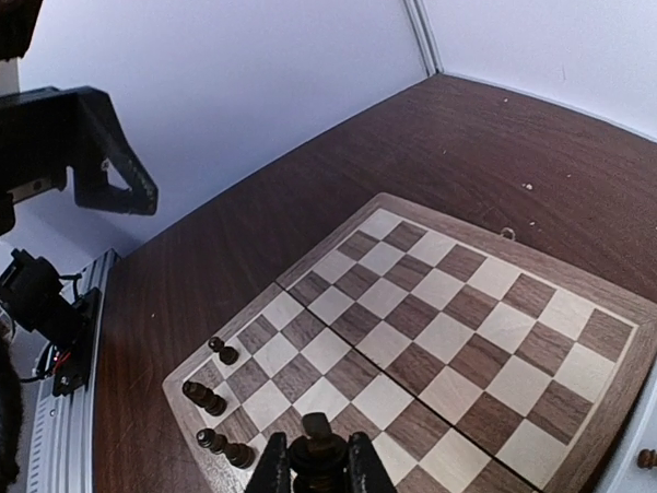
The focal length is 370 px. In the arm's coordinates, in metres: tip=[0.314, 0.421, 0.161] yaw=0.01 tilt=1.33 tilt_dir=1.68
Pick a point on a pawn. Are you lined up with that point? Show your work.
Pawn: pixel (227, 355)
Where the gripper would land if lowered vertically: (318, 450)
Gap right in the image ≈ -0.121 m
Gap up in the image ≈ 0.134 m
Image right, in the arm's axes = (cos(yaw), sin(yaw)) = (cos(0.01), sin(0.01)) = (1.000, 0.010)
Image up, in the arm's axes = (-sin(yaw), cos(yaw)) = (-0.010, 1.000)
Move = gap right × image right + gap up × image up = -0.121 × (1.000, 0.010) + 0.134 × (-0.010, 1.000) = (-0.122, 0.133) m
Target = tip + move = (0.314, 0.421) + (-0.122, 0.133) = (0.192, 0.554) m
Distance to move = √((-0.122)² + 0.133²) = 0.180 m
Lined up (within 0.02 m)? 0.180 ≥ 0.02, so no
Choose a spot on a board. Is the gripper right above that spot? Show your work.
Board: pixel (488, 363)
Where the gripper would land if lowered vertically: (318, 450)
Gap right in the image ≈ 0.067 m
Gap up in the image ≈ 0.078 m
Image right, in the arm's axes = (cos(yaw), sin(yaw)) = (cos(0.01), sin(0.01)) = (1.000, 0.010)
Image up, in the arm's axes = (-sin(yaw), cos(yaw)) = (-0.010, 1.000)
Move = gap right × image right + gap up × image up = 0.067 × (1.000, 0.010) + 0.078 × (-0.010, 1.000) = (0.066, 0.079) m
Target = tip + move = (0.314, 0.421) + (0.066, 0.079) = (0.380, 0.500) m
Distance to move = √(0.066² + 0.079²) = 0.103 m
Lined up (within 0.02 m)? 0.103 ≥ 0.02, so no
